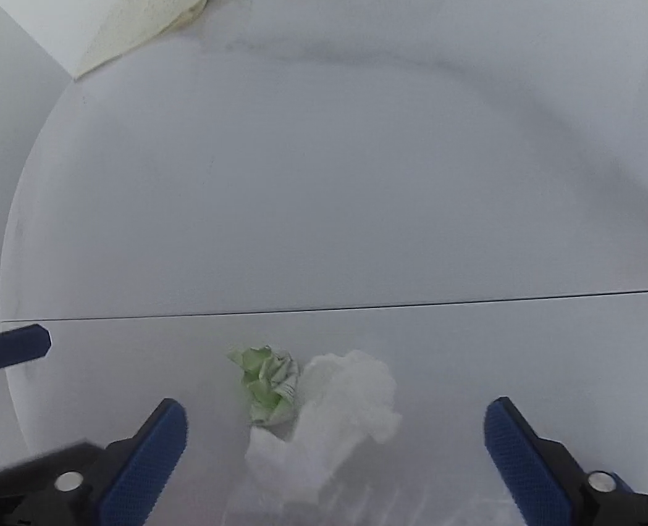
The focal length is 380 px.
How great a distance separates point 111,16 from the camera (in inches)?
20.61

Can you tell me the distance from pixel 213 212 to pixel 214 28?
0.296 meters

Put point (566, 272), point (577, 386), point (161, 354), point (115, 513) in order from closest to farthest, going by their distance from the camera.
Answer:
point (115, 513), point (577, 386), point (566, 272), point (161, 354)

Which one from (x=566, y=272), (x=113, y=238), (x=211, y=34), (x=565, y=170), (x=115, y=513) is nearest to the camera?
(x=115, y=513)

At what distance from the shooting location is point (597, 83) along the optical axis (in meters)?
0.200

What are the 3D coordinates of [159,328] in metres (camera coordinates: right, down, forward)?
(-0.108, 0.041, 0.230)

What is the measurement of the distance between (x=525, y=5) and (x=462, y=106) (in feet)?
0.547

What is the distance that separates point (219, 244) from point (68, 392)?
17.6 cm

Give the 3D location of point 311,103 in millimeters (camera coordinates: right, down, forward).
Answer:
(-10, -119, 267)

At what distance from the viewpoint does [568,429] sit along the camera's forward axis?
0.444 ft

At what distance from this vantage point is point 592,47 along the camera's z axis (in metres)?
0.214

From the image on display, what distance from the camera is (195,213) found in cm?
25.8

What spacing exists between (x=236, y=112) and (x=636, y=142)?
11.69 inches

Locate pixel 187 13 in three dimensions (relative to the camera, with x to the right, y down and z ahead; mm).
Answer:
(-187, -347, 417)

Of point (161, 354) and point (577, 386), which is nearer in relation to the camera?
point (577, 386)

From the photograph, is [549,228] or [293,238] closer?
[549,228]

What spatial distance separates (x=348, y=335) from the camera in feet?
0.619

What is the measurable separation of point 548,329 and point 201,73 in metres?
0.374

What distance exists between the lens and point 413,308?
18.3 cm

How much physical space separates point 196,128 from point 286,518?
0.297 meters

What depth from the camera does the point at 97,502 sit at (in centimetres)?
5.8

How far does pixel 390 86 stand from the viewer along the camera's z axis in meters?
0.250

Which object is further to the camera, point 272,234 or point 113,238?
point 113,238
